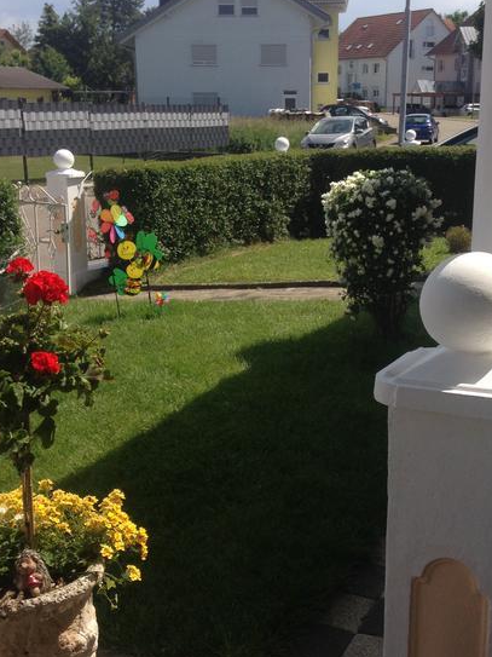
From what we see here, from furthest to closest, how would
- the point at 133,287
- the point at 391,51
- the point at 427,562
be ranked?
the point at 391,51
the point at 133,287
the point at 427,562

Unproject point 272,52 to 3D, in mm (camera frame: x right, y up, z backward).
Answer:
(1356, 13847, -46717)

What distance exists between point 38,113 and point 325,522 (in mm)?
17009

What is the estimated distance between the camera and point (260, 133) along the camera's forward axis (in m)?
31.5

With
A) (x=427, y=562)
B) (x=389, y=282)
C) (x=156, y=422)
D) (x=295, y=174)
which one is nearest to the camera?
(x=427, y=562)

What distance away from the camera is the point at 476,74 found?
74441 millimetres

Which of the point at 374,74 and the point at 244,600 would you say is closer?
the point at 244,600

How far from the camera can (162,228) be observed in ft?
45.5

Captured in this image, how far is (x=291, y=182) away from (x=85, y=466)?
11.7m

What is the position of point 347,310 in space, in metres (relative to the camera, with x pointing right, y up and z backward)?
(1.05, 0.19, -9.42)

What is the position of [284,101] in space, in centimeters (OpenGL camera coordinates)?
(195, 1132, -4619)

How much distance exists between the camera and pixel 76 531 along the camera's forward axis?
3.36 meters

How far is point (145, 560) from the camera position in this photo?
464 centimetres

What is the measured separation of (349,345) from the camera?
8.48m

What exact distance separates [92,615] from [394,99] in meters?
74.5

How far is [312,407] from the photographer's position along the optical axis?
6.72m

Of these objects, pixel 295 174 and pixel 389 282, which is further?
pixel 295 174

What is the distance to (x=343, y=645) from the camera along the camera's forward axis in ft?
13.1

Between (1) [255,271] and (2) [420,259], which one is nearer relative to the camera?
(2) [420,259]

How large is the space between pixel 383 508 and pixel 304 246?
10.9 metres

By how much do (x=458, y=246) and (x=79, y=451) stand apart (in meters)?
9.52

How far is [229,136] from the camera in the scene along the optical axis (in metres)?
30.4

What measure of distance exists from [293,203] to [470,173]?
134 inches
